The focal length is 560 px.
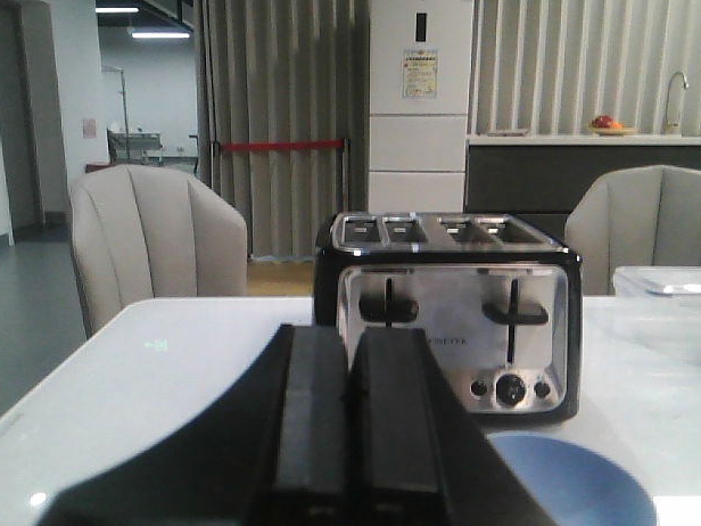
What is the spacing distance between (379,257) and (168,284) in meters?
1.237

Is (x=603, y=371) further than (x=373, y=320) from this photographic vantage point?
Yes

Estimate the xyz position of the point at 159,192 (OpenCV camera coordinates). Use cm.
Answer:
(-53.8, -19.8, 157.5)

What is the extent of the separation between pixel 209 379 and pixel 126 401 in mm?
91

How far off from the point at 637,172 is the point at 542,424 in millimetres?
1409

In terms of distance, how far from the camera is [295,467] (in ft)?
0.252

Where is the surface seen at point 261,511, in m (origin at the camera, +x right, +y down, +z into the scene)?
(-0.011, 0.030, 0.069)

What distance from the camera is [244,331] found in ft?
2.616

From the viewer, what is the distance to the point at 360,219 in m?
0.679

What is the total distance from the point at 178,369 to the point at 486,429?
1.204 ft

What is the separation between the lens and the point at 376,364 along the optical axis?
101 millimetres

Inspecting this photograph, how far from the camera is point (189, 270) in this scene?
165.0 cm

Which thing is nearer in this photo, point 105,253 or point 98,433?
point 98,433

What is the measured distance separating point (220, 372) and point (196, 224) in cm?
103.6

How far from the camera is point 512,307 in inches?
20.24

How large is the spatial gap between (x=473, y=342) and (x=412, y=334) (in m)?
0.434

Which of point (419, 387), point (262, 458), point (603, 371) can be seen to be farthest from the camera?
point (603, 371)

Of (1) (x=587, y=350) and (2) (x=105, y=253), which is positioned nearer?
(1) (x=587, y=350)

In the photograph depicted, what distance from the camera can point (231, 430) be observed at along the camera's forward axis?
0.079 m

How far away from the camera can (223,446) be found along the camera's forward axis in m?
0.075

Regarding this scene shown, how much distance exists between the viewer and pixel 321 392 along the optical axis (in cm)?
9.5

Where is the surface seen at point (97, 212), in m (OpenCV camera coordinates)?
(-0.640, -0.129, 1.417)

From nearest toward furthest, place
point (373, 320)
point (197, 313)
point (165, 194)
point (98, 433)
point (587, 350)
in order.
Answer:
point (373, 320) → point (98, 433) → point (587, 350) → point (197, 313) → point (165, 194)
